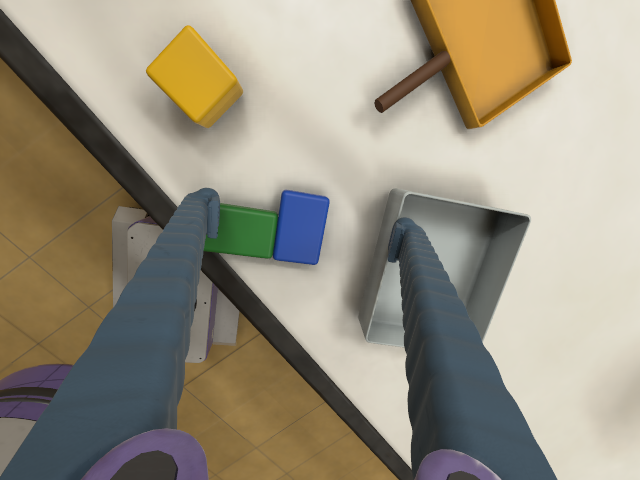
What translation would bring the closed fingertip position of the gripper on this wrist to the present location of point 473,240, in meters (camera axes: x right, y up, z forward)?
(0.230, -0.020, 0.069)

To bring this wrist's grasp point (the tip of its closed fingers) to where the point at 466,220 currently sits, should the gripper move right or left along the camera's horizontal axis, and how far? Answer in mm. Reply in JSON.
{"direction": "right", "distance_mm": 216}

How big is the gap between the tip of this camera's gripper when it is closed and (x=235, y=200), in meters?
0.098

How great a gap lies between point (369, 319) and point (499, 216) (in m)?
0.226

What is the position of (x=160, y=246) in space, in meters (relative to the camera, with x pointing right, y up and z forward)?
(-0.080, -0.003, 0.133)

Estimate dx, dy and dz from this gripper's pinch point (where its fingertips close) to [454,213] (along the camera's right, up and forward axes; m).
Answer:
(0.197, 0.017, 0.058)

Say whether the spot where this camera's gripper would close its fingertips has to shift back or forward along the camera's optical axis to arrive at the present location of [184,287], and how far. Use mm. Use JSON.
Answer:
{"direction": "back", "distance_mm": 199}

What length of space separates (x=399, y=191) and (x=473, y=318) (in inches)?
8.59

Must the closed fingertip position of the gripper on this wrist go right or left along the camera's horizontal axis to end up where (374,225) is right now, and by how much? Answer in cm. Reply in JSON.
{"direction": "right", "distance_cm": 8.9}

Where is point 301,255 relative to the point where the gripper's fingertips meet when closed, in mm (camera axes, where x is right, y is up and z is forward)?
(-9, -39, 34)

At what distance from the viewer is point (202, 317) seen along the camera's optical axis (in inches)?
40.66

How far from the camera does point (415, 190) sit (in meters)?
0.355

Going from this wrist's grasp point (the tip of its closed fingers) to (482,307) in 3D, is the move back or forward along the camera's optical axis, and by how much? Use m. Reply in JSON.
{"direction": "forward", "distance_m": 0.061}

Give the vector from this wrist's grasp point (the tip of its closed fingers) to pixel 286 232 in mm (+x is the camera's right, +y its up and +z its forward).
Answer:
(-27, -10, 23)

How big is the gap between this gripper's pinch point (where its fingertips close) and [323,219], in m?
0.032

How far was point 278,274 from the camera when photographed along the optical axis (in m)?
0.362

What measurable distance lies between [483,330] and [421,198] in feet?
0.642

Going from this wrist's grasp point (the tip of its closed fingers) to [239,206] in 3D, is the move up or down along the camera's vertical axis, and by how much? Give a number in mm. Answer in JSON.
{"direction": "up", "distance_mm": 22}

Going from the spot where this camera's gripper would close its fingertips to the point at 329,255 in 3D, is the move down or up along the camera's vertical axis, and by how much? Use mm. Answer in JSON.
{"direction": "down", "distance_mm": 40}

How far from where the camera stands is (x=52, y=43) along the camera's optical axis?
262 mm
